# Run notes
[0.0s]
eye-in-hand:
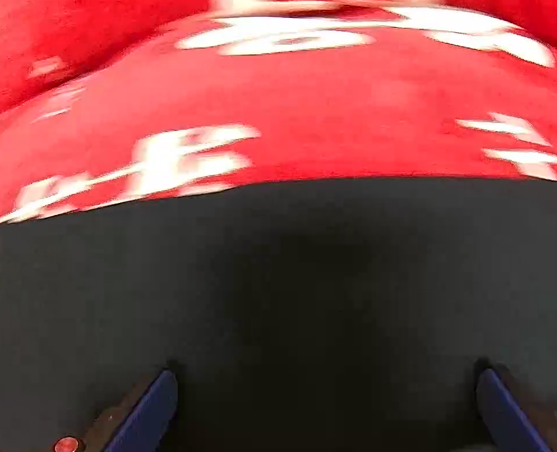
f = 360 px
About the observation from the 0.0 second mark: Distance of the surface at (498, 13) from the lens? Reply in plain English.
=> The distance between the lens and the surface at (498, 13) is 294 mm.
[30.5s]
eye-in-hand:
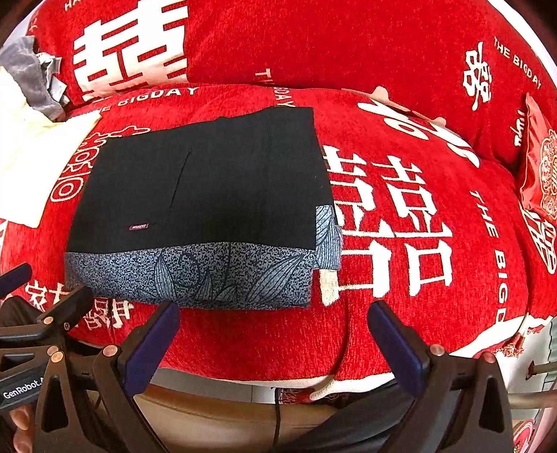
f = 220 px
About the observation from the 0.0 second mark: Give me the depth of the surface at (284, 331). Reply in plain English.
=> From where the picture was taken, the surface at (284, 331) is about 124 mm away.
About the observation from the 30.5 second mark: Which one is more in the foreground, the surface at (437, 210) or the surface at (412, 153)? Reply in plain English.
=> Between the surface at (437, 210) and the surface at (412, 153), the one that comes first in depth is the surface at (437, 210).
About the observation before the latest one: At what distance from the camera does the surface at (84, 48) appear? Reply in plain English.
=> The z-distance from the camera to the surface at (84, 48) is 341 mm.
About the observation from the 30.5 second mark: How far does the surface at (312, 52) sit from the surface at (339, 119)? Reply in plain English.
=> Measured point to point, the surface at (339, 119) and the surface at (312, 52) are 167 mm apart.
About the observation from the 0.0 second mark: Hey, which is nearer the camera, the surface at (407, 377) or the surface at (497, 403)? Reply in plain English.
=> When the surface at (407, 377) and the surface at (497, 403) are compared by distance to the camera, the closer is the surface at (497, 403).
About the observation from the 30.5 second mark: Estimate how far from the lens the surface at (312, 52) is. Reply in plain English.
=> Relative to the camera, the surface at (312, 52) sits at a depth of 349 mm.
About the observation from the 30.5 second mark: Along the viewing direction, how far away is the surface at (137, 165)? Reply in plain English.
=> The surface at (137, 165) appears at a camera distance of 200 mm.
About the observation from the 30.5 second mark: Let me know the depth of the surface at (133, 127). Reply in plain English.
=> The distance between the camera and the surface at (133, 127) comes out to 331 mm.
